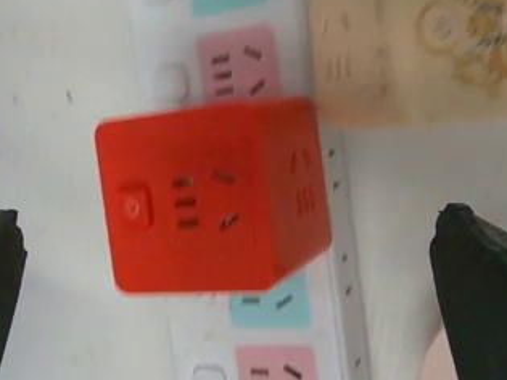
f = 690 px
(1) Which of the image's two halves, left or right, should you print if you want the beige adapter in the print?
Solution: Right.
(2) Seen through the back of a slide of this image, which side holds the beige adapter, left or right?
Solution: Left.
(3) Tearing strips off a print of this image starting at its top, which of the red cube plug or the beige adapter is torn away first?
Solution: The beige adapter.
